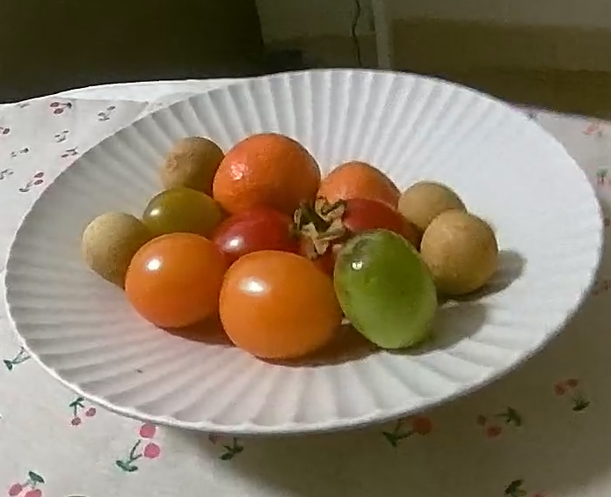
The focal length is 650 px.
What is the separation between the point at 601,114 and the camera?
1089 mm

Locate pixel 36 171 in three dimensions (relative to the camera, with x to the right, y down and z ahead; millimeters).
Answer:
(-158, -50, 368)

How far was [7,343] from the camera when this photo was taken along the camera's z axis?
247 millimetres

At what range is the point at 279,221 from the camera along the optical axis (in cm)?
22.5

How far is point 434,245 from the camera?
0.199 m

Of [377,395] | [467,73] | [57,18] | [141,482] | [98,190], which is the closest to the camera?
[377,395]

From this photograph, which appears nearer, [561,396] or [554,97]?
[561,396]

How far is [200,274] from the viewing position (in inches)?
7.87

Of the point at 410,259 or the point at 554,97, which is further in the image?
the point at 554,97

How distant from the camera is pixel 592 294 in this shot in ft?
0.783

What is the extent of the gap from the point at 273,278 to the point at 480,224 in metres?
0.067

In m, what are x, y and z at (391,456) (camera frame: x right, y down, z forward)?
(0.027, 0.061, 0.188)

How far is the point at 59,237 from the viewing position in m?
0.239

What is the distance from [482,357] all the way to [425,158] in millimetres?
129

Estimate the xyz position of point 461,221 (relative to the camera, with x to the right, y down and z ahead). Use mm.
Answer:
(48, -9, 199)

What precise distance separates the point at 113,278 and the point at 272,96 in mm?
130

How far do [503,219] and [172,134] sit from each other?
5.98 inches

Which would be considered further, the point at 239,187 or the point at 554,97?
the point at 554,97

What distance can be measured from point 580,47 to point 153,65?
894 mm

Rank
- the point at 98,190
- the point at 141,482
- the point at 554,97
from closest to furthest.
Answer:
1. the point at 141,482
2. the point at 98,190
3. the point at 554,97

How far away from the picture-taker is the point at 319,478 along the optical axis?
0.183 metres

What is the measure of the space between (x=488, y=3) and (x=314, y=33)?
1.146 feet

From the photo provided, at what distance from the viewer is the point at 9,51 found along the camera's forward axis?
476mm
